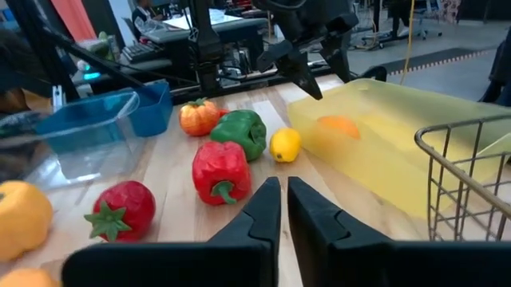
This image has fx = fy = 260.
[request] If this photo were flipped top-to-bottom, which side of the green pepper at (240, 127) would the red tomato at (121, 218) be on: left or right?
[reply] Left.
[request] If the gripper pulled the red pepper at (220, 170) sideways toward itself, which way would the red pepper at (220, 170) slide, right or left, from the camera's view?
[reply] Right.
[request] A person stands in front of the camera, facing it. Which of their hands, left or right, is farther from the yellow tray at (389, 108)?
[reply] Right.
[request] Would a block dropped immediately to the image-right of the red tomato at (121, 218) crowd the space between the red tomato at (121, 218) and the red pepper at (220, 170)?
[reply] Yes.
